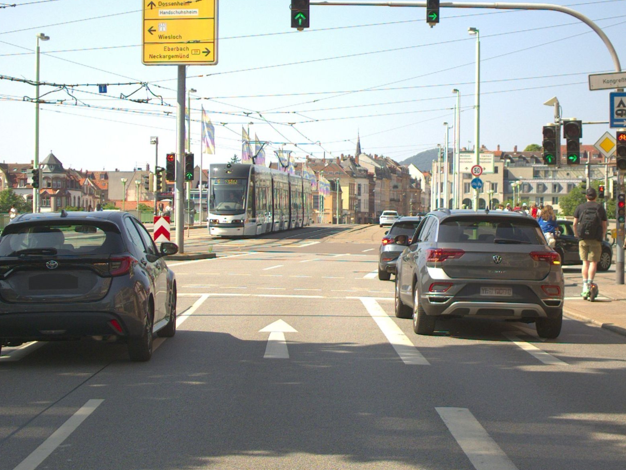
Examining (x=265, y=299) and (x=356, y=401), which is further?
(x=265, y=299)

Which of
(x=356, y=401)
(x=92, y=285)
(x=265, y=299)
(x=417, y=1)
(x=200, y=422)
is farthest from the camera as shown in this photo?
(x=417, y=1)

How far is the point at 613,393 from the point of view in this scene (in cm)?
1178

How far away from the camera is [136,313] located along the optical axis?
12527 mm

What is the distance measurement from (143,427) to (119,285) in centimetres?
323

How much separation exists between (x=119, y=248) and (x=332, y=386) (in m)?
2.41

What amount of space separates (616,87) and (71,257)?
1831cm

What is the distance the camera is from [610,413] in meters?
10.5

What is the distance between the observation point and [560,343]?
15.9 metres

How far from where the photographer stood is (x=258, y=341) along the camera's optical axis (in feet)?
50.9

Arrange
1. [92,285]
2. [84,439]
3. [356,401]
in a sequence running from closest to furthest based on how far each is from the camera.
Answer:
[84,439]
[356,401]
[92,285]

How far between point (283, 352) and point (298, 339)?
1.49 m

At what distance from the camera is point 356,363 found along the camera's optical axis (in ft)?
44.1

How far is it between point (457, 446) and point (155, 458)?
1.98 metres

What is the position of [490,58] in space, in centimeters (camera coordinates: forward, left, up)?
(7009, -903, 894)

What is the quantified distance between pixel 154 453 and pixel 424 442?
180cm

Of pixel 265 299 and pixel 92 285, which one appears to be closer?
pixel 92 285

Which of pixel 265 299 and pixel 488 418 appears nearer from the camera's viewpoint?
pixel 488 418

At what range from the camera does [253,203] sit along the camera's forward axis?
65.4 metres

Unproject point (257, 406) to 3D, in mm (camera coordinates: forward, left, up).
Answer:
(10399, 419, -1292)

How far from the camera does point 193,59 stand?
41384mm

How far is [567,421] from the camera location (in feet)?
33.6

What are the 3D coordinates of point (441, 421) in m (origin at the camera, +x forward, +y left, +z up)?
(9.87, -0.92, -1.33)
